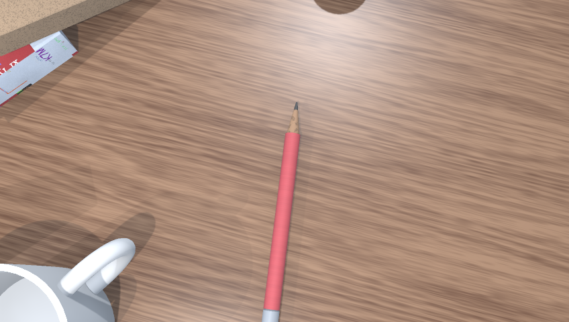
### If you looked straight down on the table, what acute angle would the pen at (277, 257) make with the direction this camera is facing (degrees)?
7 degrees.

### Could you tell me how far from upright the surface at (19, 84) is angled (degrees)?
0 degrees.

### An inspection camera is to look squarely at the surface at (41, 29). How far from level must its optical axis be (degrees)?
0 degrees.

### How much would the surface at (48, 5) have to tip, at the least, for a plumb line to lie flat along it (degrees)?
72 degrees.

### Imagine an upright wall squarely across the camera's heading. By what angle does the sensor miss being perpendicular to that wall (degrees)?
13 degrees.

